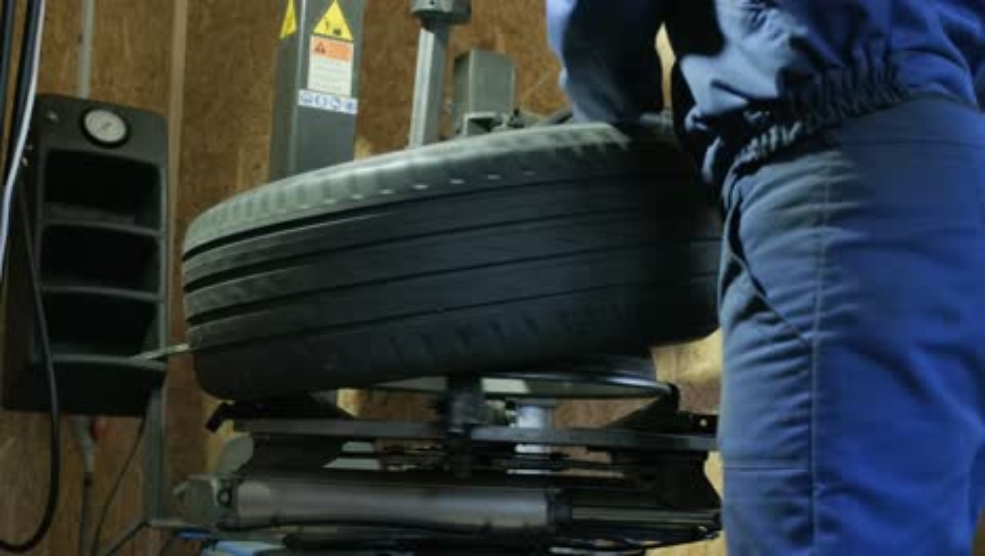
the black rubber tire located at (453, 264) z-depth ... 2.063m
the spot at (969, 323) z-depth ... 1.751m
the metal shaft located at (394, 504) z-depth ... 2.169m
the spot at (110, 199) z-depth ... 3.753m
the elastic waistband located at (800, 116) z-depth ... 1.783m
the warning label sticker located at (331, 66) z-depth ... 2.932m
